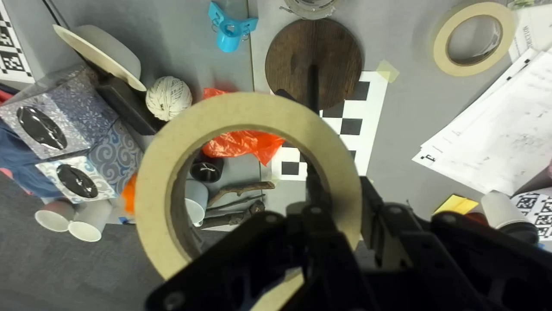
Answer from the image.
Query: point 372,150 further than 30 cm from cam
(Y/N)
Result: Y
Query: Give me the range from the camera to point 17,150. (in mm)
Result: 678 mm
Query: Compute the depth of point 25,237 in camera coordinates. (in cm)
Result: 234.3 cm
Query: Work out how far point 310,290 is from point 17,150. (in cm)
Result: 81.8 cm
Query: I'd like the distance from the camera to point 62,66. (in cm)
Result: 62.0 cm
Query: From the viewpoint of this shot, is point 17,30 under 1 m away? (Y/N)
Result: Y
